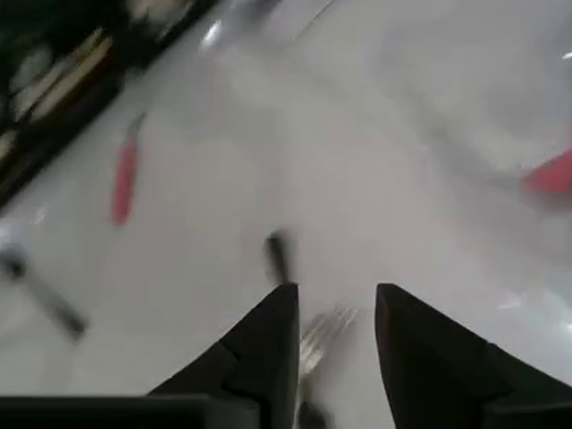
Input: Find how much deeper the spot at (x=360, y=105) is than the spot at (x=539, y=394) in this image. Measure in millimetres. Answer in a sentence.
Output: Subtracting the depth of the spot at (x=539, y=394) from that of the spot at (x=360, y=105) gives 369 millimetres.
Input: Estimate the distance from the camera to the spot at (x=537, y=236). Measure in millimetres. Answer in a sentence.
Output: The scene depth at the spot at (x=537, y=236) is 309 millimetres.
Input: quick check: the spot at (x=482, y=326) or the spot at (x=29, y=160) closer to cam? Answer in a sentence.
Output: Between the spot at (x=482, y=326) and the spot at (x=29, y=160), the one that comes first in depth is the spot at (x=482, y=326).
Input: What is the distance between the camera and the spot at (x=178, y=386)? Measure in millimetres. Answer in a sentence.
Output: Along the camera's viewing axis, the spot at (x=178, y=386) is 62 millimetres out.
Input: Determine the distance from the spot at (x=482, y=326) to the spot at (x=178, y=386). Measure in millimetres. Answer in a sentence.
Output: The Euclidean distance from the spot at (x=482, y=326) to the spot at (x=178, y=386) measures 282 millimetres.
Input: How far is the spot at (x=214, y=253) from the spot at (x=360, y=105)? Measure in millimetres. Answer in a sentence.
Output: The estimated distance from the spot at (x=360, y=105) to the spot at (x=214, y=253) is 189 millimetres.
Input: how far away is the spot at (x=537, y=236) from the spot at (x=539, y=394)
Measure in millimetres. Answer in a sentence.
Output: The distance of the spot at (x=539, y=394) from the spot at (x=537, y=236) is about 285 millimetres.
Input: Depth of the spot at (x=214, y=253) from the viewer? Measure in millimetres. Answer in a sentence.
Output: The spot at (x=214, y=253) has a depth from the camera of 433 millimetres.
